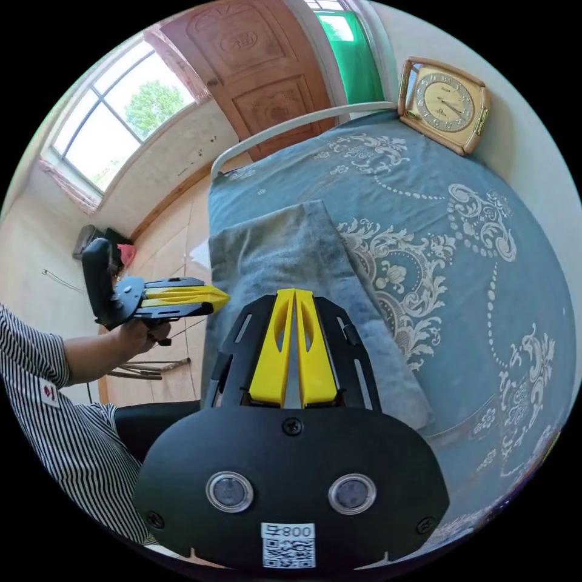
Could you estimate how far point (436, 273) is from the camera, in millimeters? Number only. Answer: 255
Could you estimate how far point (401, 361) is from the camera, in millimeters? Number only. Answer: 219
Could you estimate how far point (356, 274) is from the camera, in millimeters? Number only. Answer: 278
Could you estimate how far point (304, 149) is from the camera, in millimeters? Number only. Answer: 514
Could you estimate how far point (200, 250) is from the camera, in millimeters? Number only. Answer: 1507
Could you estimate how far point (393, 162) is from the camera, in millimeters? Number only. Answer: 374
